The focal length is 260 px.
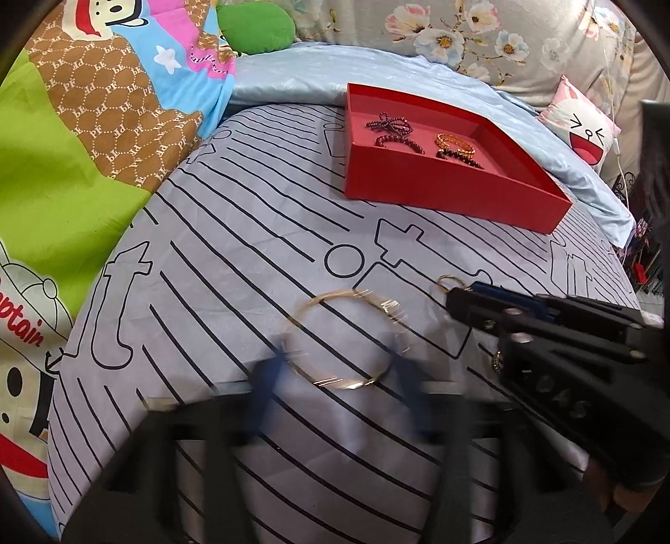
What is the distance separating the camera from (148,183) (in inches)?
7.86

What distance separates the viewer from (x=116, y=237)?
0.167 meters

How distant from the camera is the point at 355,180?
0.605 ft

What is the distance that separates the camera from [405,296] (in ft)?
0.494

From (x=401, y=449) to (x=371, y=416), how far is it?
24mm

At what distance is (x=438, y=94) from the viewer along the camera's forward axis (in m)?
0.412

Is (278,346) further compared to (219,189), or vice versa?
(219,189)

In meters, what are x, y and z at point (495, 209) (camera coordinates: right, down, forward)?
(0.145, -0.056, 0.196)

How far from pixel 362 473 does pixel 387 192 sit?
0.187m

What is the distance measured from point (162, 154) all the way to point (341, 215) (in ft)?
0.703

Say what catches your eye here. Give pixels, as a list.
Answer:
- thin gold bangle (348, 338)

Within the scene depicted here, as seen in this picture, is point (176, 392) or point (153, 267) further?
point (153, 267)

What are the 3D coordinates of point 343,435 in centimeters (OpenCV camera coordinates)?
(0.4, 7.5, 10.2)

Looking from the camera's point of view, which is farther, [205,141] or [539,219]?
[205,141]

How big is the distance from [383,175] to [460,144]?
0.233m

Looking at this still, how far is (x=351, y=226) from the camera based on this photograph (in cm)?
18.1

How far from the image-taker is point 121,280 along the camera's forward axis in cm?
13.0

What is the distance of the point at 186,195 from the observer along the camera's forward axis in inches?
7.29
